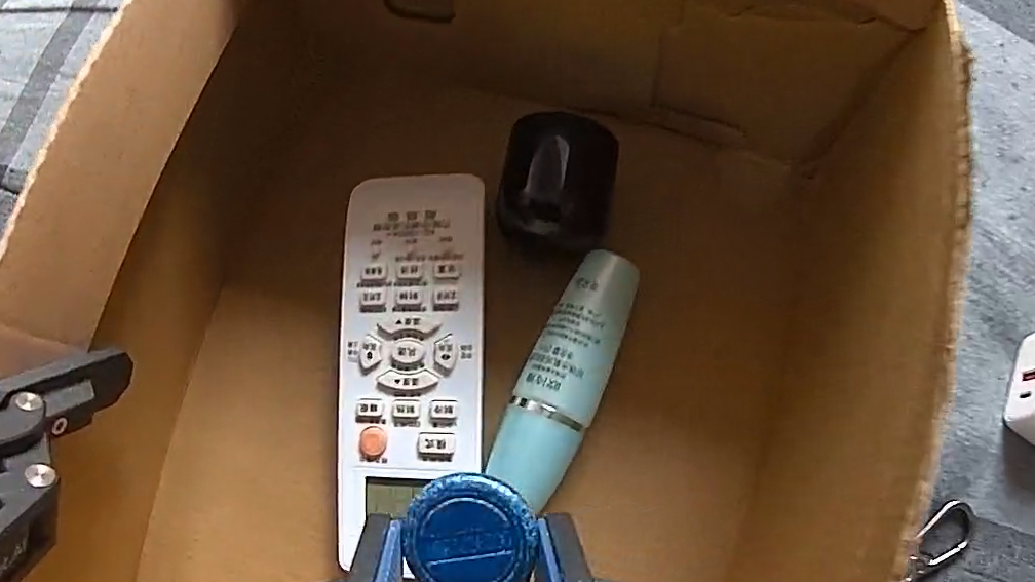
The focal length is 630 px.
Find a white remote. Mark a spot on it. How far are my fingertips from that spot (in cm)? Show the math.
Where the fingertips would meet: at (474, 543), depth ≈ 12.9 cm
White remote: at (415, 234), depth ≈ 20.2 cm
Ahead = object depth − fingertip depth = 20.2 − 12.9 = 7.3 cm
Right of the fingertips ≈ -1.9 cm
Down from the fingertips ≈ -8.0 cm
Distance = √(ahead² + right² + down²) = √(7.3² + (-1.9)² + (-8.0)²) = 11.0 cm
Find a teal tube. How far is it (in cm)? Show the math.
Position in the image: (558, 392)
Opposite edges: (528, 360), (601, 396)
Span in pixels = √((601 − 528)² + (396 − 360)²) = 81 px
Real span ≈ 2.5 cm
Distance from the camera = focal length × real span / span in pixels = 630 × 2.5 / 81 = 19.4 cm
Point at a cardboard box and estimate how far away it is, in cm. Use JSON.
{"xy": [357, 16], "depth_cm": 20.6}
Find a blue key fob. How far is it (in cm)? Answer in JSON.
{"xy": [466, 531], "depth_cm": 11.6}
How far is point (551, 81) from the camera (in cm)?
21.3
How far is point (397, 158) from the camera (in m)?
0.23
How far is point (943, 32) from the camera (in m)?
0.10
